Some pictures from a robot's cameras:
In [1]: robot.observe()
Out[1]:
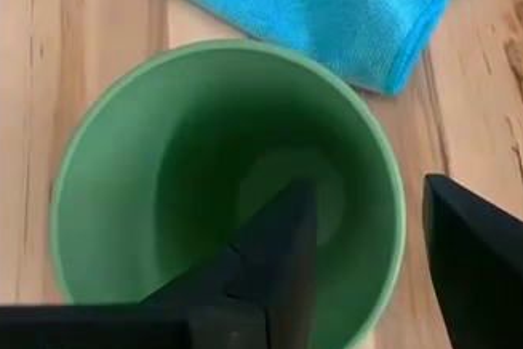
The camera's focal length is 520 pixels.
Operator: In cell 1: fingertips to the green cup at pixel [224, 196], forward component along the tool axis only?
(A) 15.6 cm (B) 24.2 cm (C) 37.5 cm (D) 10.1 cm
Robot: D
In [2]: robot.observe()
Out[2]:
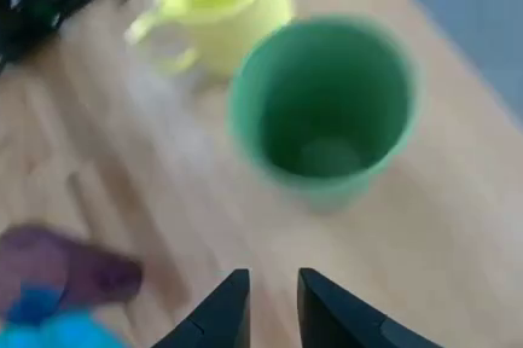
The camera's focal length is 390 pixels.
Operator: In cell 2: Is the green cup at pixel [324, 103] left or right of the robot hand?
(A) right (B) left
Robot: A
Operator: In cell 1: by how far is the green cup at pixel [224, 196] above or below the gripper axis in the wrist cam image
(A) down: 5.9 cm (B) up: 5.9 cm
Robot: A
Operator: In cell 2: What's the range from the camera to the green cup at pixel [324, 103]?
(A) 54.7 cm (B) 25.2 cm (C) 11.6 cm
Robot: B
